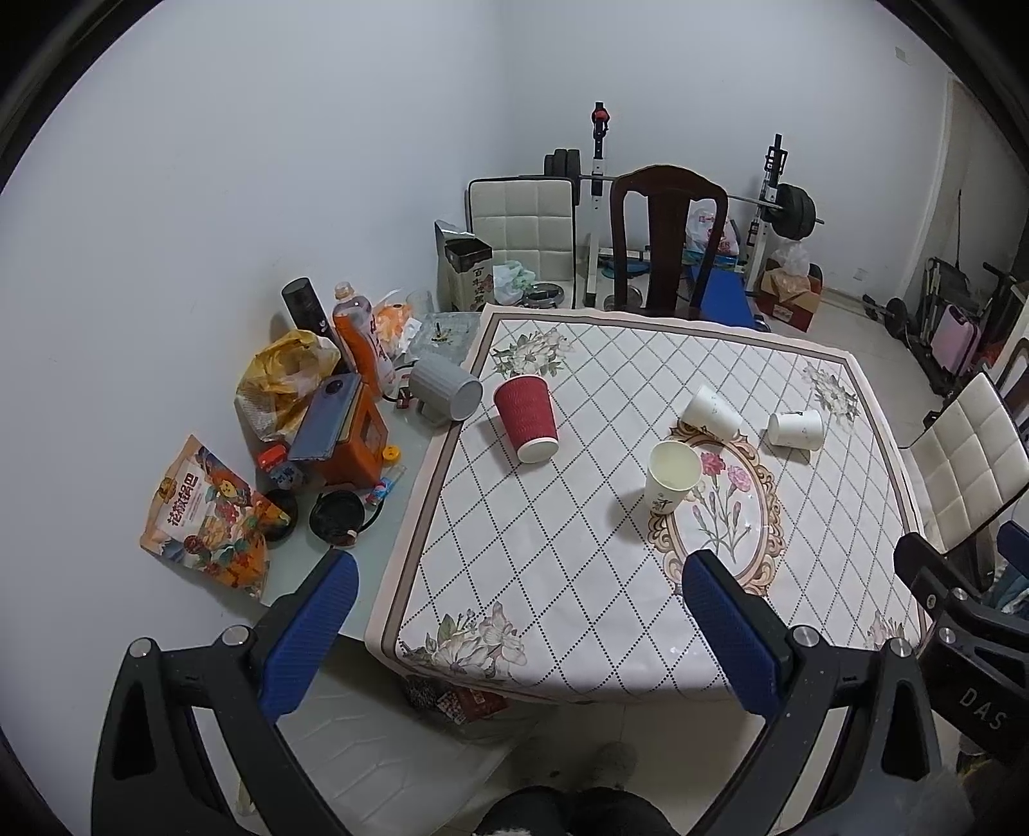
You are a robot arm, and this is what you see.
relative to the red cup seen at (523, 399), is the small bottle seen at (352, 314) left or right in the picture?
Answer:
left
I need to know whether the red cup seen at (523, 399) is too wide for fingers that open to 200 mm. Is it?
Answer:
no
